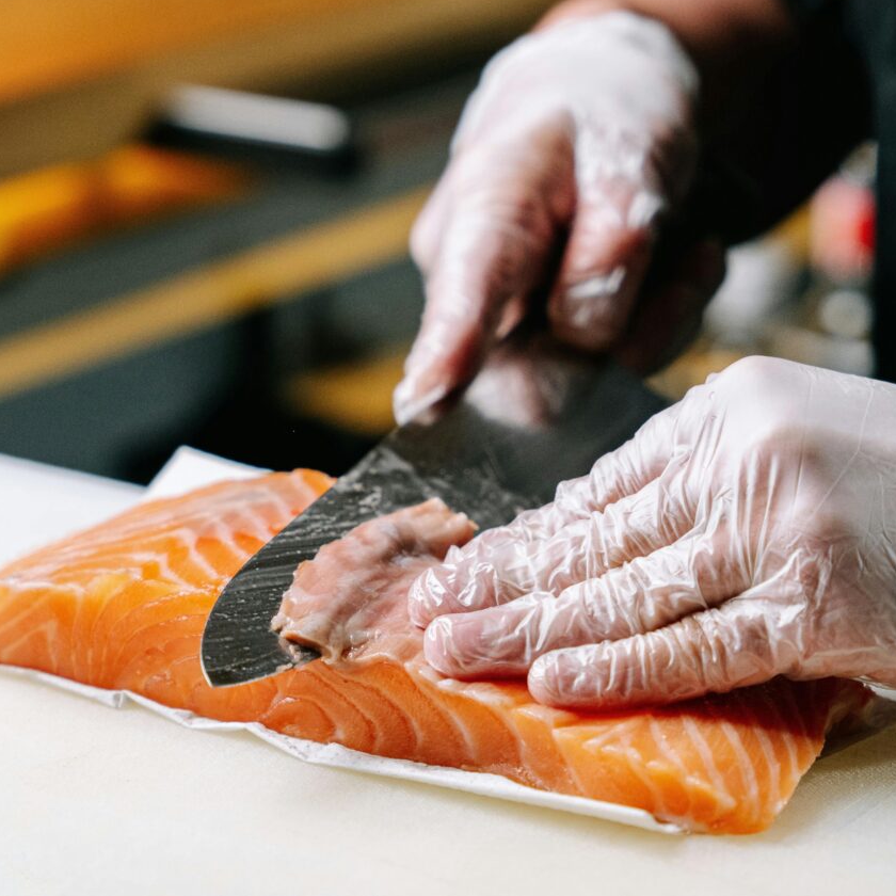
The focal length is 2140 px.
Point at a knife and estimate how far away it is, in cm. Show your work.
Pixel: (450, 467)
Edge pixels: (202, 637), (618, 365)
Size in pixels = sqrt((618 - 202)^2 + (637 - 365)^2) = 497 px
Actual size ≈ 13.9 cm
Distance = focal length * actual size / size in pixels = 2140 * 13.9 / 497 = 59.9 cm
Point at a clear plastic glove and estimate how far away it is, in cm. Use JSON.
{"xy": [804, 556], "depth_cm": 50.9}
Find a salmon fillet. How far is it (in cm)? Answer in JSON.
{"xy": [374, 662], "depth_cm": 53.0}
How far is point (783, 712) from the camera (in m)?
0.532
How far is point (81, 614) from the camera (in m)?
0.557
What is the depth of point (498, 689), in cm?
52.9
